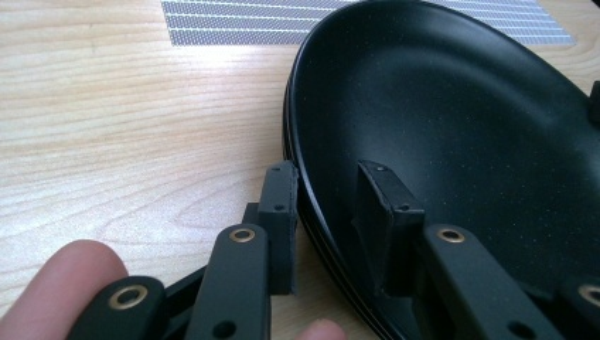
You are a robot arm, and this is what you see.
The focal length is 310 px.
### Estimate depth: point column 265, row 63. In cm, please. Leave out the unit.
18.7

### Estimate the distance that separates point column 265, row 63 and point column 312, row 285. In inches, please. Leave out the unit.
5.1

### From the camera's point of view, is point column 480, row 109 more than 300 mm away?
No.

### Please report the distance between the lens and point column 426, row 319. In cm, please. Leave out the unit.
6.8

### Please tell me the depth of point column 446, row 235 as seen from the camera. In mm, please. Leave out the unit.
71

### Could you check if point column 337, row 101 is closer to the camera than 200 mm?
Yes.

